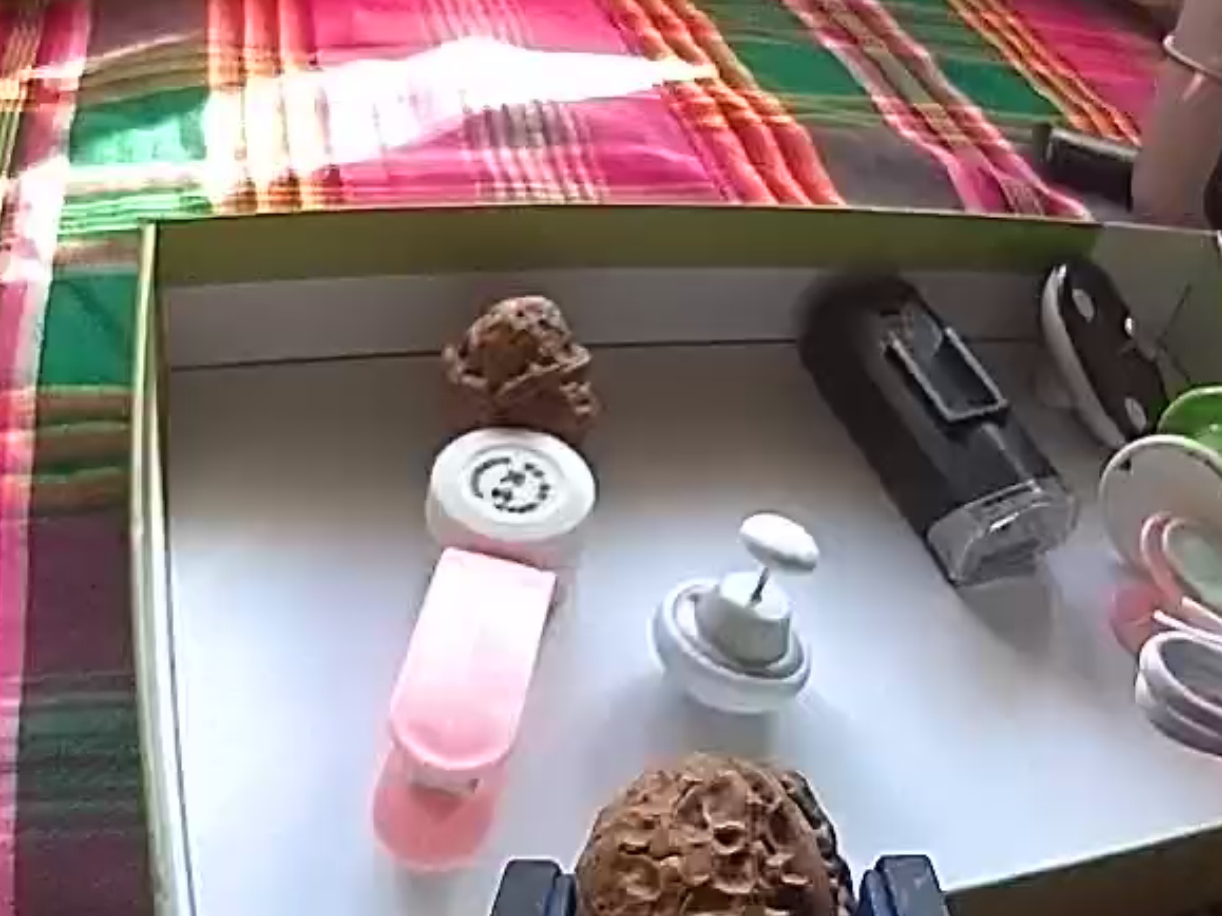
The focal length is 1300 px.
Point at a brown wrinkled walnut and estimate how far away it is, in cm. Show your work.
Pixel: (712, 902)
Edges: (574, 909), (852, 896)
Apparent size = √((852 − 574)² + (909 − 896)²) = 278 px
Physical size ≈ 2.5 cm
Depth = focal length × physical size / apparent size = 1300 × 2.5 / 278 = 11.7 cm
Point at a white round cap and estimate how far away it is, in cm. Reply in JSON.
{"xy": [513, 486], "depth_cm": 20.6}
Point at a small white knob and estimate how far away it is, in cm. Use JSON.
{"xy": [741, 634], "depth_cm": 19.9}
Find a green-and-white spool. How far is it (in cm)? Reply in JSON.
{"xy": [1206, 475], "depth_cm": 23.2}
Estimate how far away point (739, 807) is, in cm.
11.6
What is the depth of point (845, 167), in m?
0.34
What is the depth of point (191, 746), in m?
0.18
